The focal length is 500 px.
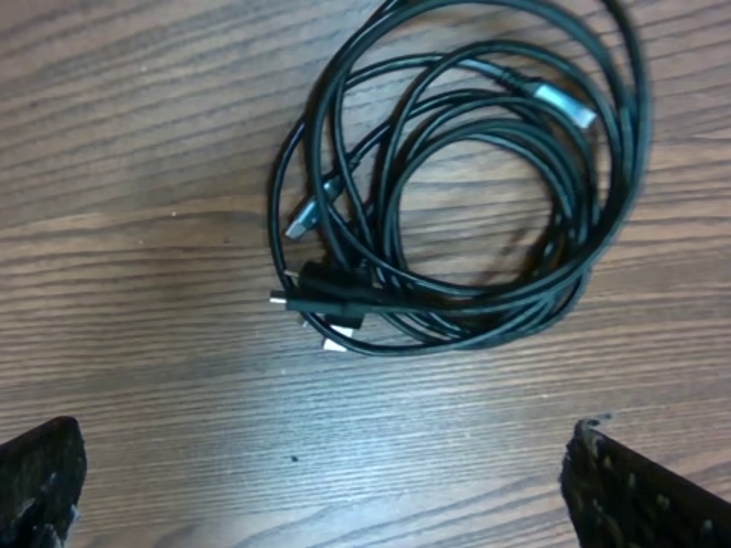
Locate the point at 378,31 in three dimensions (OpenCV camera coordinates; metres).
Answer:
(0.005, -0.090, 0.185)

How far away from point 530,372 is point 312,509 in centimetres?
13.2

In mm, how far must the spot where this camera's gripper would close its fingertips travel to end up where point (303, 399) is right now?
147

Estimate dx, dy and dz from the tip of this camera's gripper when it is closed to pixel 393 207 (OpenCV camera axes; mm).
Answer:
(19, -61, 107)

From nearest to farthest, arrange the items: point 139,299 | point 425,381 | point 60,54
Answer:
point 60,54 < point 139,299 < point 425,381

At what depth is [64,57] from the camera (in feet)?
0.611

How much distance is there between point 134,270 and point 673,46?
24.7 cm

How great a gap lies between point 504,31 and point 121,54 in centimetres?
15.4

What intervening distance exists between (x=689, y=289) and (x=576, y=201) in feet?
0.261

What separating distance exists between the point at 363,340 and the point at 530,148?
111mm

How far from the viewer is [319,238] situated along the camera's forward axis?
0.711 ft

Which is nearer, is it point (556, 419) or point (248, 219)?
point (248, 219)

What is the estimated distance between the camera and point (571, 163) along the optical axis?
21.1 centimetres

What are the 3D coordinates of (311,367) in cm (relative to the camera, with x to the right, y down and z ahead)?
(-2.6, 4.4, 23.4)

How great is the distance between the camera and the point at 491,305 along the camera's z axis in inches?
7.97

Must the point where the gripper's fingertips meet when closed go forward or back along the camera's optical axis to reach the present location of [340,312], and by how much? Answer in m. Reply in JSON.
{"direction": "forward", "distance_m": 0.106}

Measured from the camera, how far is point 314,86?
7.86 inches

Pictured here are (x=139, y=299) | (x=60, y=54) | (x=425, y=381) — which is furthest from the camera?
(x=425, y=381)

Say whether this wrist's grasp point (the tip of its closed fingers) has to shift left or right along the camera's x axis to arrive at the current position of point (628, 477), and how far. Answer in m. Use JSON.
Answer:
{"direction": "right", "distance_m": 0.048}

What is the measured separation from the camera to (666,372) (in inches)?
10.03

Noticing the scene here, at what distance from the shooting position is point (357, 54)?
0.609 ft

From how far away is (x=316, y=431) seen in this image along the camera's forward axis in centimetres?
24.3

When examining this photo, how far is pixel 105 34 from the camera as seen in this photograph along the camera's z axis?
186mm

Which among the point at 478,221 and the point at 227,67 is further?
the point at 478,221

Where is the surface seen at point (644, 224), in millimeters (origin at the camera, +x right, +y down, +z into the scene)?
(126, -22, 232)

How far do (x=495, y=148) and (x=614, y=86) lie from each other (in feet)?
0.158

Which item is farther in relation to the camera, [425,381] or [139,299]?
[425,381]
